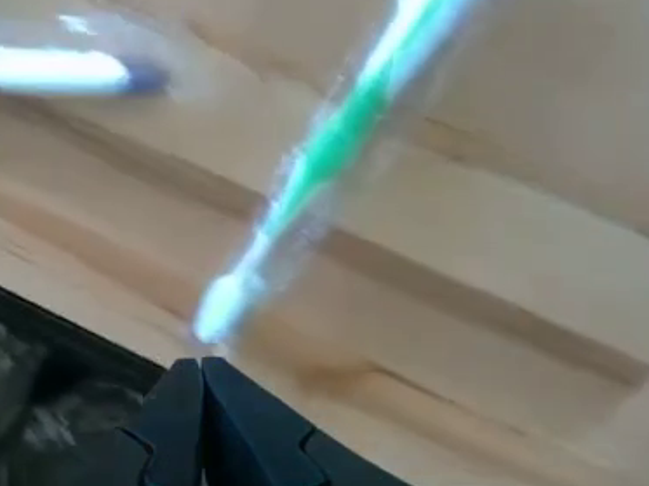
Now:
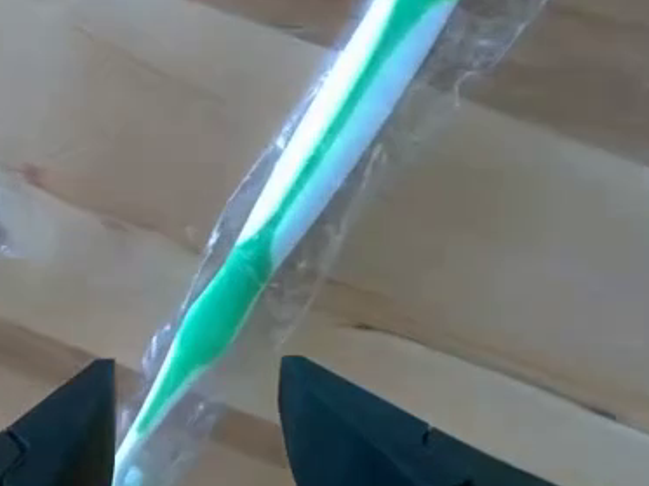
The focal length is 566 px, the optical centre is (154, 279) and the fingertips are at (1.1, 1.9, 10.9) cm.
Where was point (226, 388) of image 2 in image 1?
[334, 207]
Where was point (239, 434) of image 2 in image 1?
[342, 248]
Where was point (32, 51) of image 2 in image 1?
out of view
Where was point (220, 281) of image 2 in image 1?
[339, 116]
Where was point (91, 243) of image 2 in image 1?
[240, 86]
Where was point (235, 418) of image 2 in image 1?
[340, 234]
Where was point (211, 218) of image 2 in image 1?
[338, 61]
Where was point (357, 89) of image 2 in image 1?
out of view
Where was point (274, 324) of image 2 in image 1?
[380, 153]
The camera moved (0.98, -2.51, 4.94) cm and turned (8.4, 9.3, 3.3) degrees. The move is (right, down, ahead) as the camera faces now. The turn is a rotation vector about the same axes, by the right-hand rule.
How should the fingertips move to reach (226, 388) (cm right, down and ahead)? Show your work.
In image 1: (334, 207)
Lens distortion: small
With the camera's turn undone = (334, 207) rotated by (-8.4, -9.3, -3.3) degrees = (234, 284)
Parallax in y = 284 - 388 = -104 px
Pixels from centre = 284 - 279 = 5 px
Depth = (focal length * move down - pixels from centre * move ahead) / parallax = (566 * (-2.51) - 5 * 4.94) / (-104) = (-1420.66 - 24.7) / (-104) = -1445.36 / (-104) = 13.9 cm
Right of the camera = (x - centre x) * depth / focal length = (226 - 154) * 13.9 / 566 = 1.8 cm
Down from the camera = (y - centre y) * depth / focal length = (388 - 279) * 13.9 / 566 = 2.7 cm
Offset = (right, down, depth) - fingertips = (1.8, 2.7, 13.9) - (1.1, 1.9, 10.9) = (0.7, 0.8, 3.0) cm
Between the fingers? no
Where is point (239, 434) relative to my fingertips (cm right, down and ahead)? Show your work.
In image 1: (342, 248)
Lens distortion: small
With the camera's turn undone = (342, 248) rotated by (-8.4, -9.3, -3.3) degrees = (245, 323)
Parallax in y = 323 - 434 = -111 px
Pixels from centre = 323 - 279 = 44 px
Depth = (focal length * move down - pixels from centre * move ahead) / parallax = (566 * (-2.51) - 44 * 4.94) / (-111) = (-1420.66 - 217.36) / (-111) = -1638.02 / (-111) = 14.8 cm
Right of the camera = (x - centre x) * depth / focal length = (239 - 154) * 14.8 / 566 = 2.2 cm
Down from the camera = (y - centre y) * depth / focal length = (434 - 279) * 14.8 / 566 = 4.1 cm
Offset = (right, down, depth) - fingertips = (2.2, 4.1, 14.8) - (1.1, 1.9, 10.9) = (1.1, 2.2, 3.9) cm
Between the fingers? no
